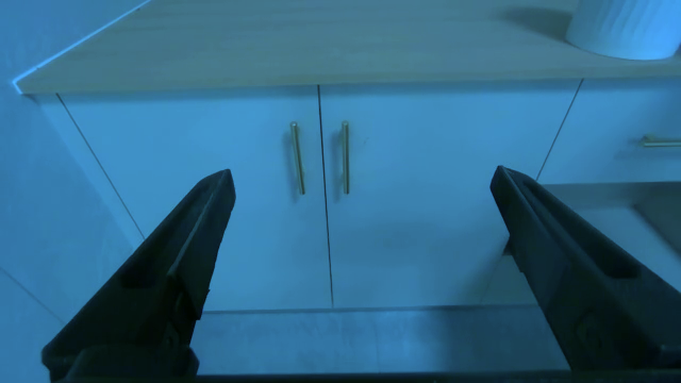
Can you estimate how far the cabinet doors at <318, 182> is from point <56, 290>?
About 45.3 cm apart.
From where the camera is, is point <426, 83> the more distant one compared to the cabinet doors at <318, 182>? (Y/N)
N.
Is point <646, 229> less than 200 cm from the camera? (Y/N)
Y.
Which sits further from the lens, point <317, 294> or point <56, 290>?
Point <317, 294>, by depth.
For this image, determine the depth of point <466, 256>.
That's 80.8 cm.
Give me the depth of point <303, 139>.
Maybe 56.9 cm.
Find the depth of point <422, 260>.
Approximately 81.6 cm.
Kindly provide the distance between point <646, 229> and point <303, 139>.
Around 80.3 cm, point to point.
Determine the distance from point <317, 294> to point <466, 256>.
I get 38.2 cm.
